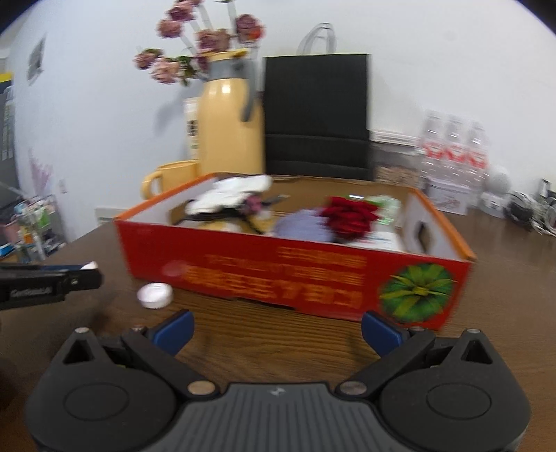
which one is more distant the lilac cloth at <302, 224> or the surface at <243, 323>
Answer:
the lilac cloth at <302, 224>
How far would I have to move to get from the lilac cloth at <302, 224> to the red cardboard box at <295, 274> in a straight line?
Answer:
8.6 cm
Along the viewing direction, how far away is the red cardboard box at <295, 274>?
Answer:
19.1 cm
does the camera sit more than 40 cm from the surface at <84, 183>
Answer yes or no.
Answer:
yes
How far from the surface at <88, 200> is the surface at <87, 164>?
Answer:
19.4 cm
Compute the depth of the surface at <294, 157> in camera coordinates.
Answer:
56.3 cm
